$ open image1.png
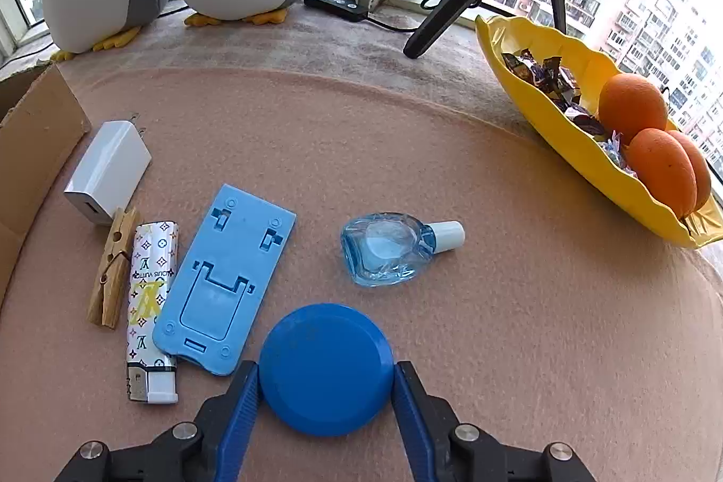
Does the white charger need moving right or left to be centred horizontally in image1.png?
right
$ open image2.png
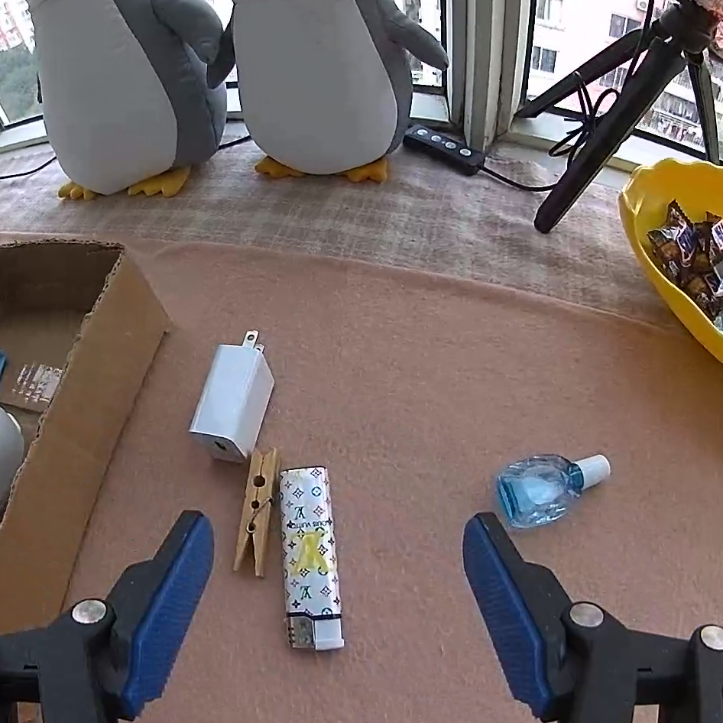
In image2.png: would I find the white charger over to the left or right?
left
